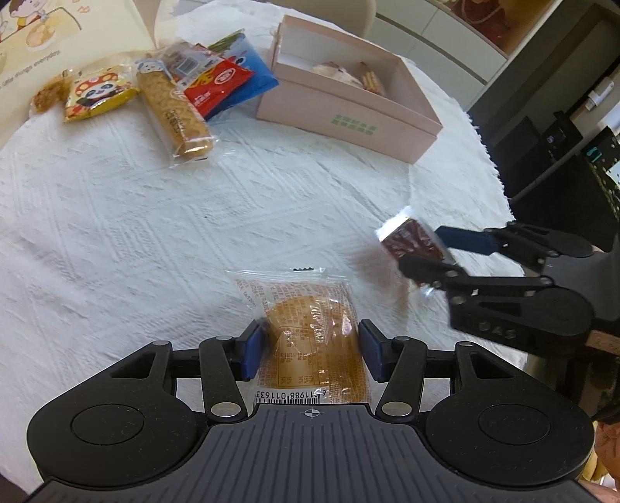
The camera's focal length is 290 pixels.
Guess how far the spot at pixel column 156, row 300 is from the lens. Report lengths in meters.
0.17
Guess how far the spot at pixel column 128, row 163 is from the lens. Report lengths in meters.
0.20
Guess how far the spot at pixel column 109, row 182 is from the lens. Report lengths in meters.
0.19
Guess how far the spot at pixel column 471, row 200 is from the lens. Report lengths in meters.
0.36
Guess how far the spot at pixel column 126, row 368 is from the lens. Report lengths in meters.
0.07
